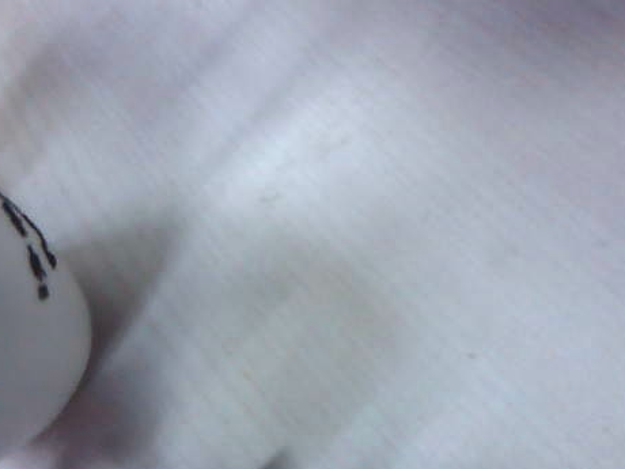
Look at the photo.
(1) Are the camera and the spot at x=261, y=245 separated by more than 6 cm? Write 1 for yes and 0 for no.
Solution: 1
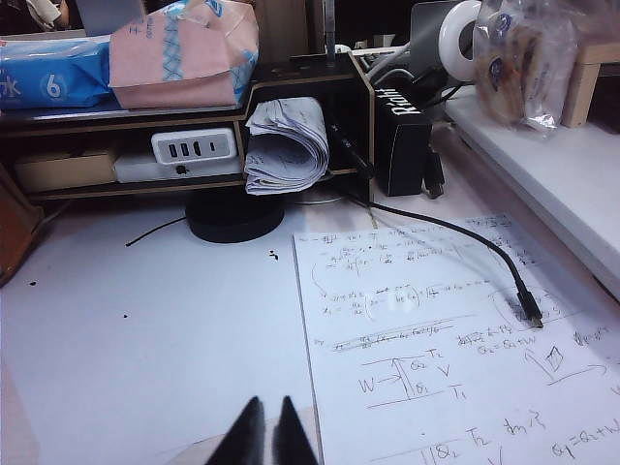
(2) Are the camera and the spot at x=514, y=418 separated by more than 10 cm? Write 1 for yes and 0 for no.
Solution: 1
